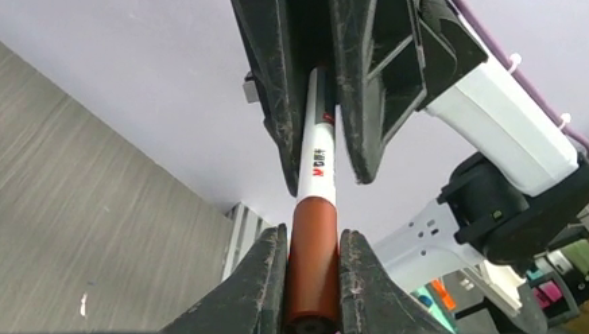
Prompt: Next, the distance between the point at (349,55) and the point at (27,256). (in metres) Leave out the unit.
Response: 0.520

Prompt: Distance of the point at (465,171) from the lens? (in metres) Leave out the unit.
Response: 0.541

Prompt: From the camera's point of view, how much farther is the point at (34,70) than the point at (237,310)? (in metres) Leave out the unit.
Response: 0.689

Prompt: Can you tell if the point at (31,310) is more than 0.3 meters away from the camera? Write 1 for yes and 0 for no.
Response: 1

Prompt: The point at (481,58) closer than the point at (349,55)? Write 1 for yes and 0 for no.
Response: 0

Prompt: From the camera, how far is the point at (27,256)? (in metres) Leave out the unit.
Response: 0.597

